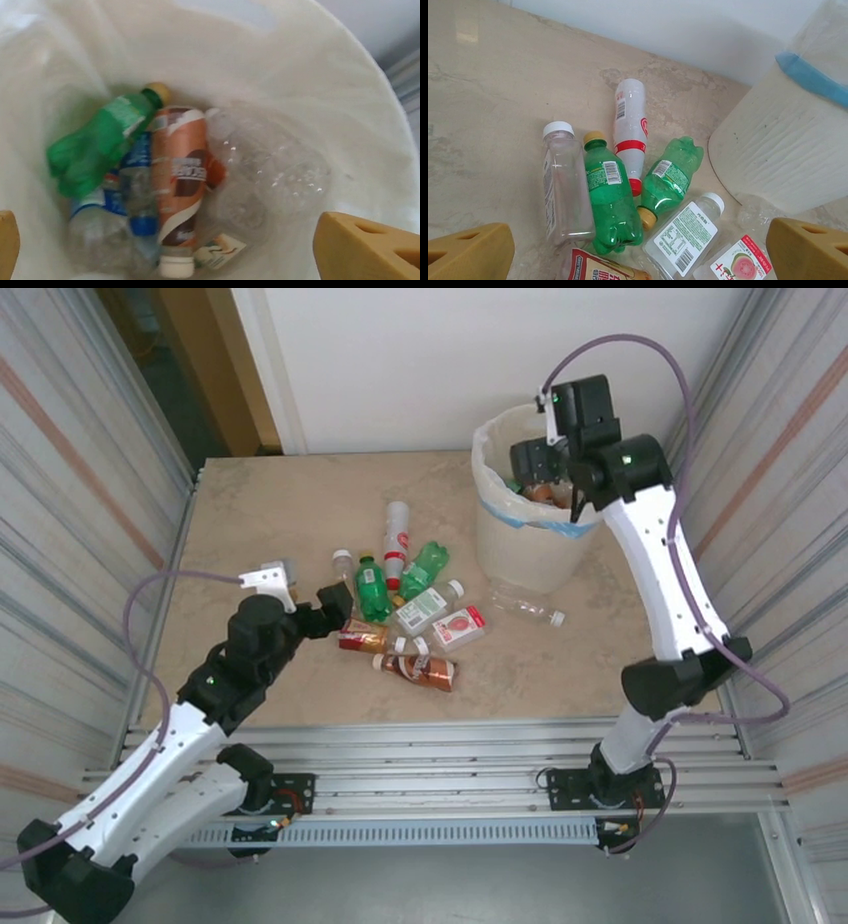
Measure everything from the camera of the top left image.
Operator: The gripper must shift which way to line up with the dimpled green bottle at column 99, row 148, left or right?
Robot: Left.
Operator: if the hand moves 280 millimeters straight ahead, does it still fall short of the brown-labelled bottle at column 178, row 186
Reply YES or NO.
Robot: NO.
Operator: How far must the arm move sideways so the gripper is aligned with the brown-labelled bottle at column 178, row 186?
Robot: Right: 11 millimeters.
Operator: What is the remaining forward travel for the fingers to reach the dimpled green bottle at column 99, row 148?
Robot: 186 millimeters.
